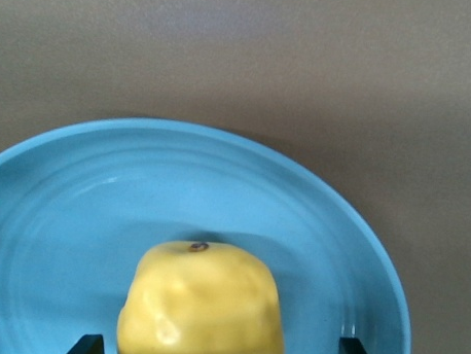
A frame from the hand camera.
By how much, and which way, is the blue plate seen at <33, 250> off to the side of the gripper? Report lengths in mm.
79 mm to the left to line up with the blue plate seen at <33, 250>.
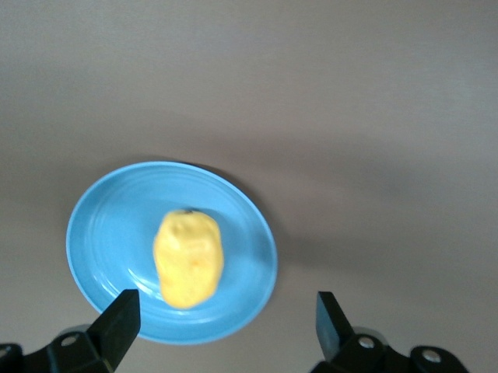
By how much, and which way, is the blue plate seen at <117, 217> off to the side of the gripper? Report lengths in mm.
116 mm to the left to line up with the blue plate seen at <117, 217>.
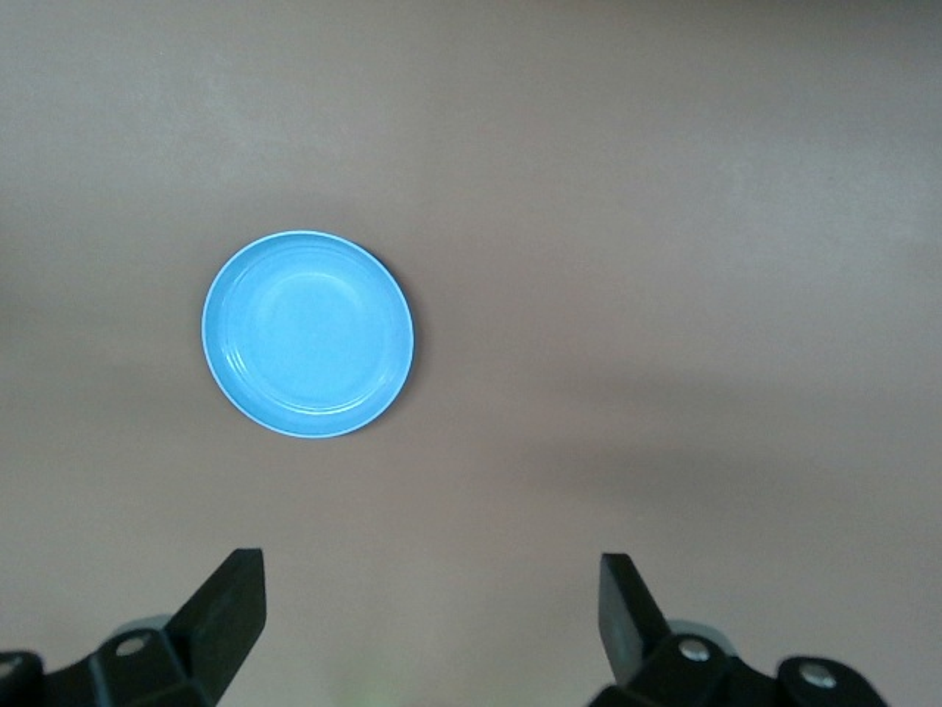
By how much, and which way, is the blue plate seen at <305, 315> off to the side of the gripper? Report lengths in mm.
149 mm to the left to line up with the blue plate seen at <305, 315>.
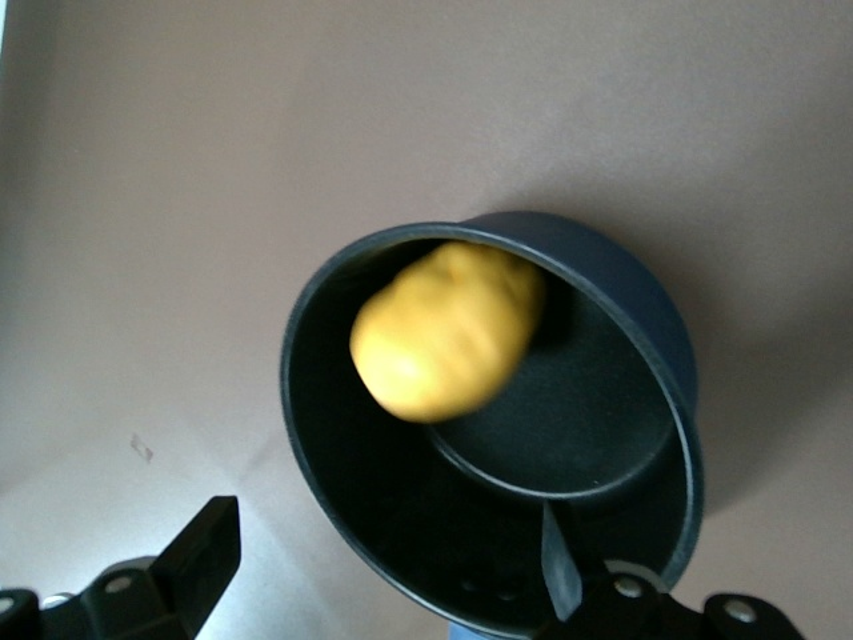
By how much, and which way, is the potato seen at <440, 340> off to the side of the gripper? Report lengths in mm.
15 mm to the right to line up with the potato seen at <440, 340>.
